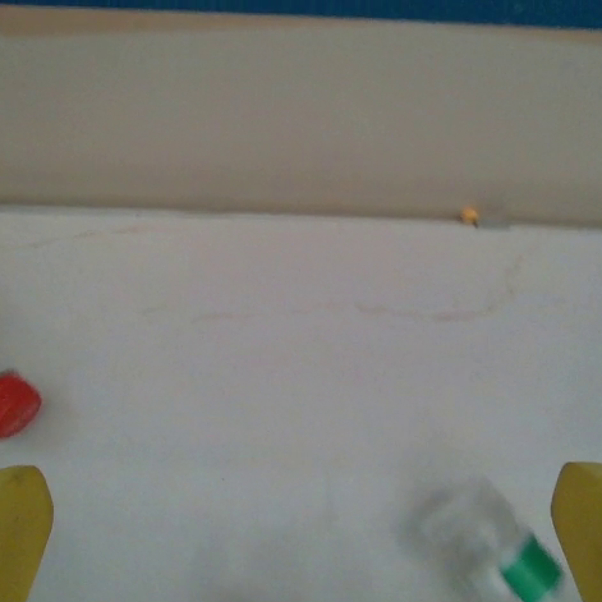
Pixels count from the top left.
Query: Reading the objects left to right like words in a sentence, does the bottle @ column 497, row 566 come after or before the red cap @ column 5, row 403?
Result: after
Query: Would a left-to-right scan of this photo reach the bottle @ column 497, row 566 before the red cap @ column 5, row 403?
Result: no
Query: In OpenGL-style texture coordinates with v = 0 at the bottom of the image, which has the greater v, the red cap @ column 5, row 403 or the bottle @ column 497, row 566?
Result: the red cap
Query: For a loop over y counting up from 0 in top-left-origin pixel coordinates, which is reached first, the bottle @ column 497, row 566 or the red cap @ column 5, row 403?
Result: the red cap
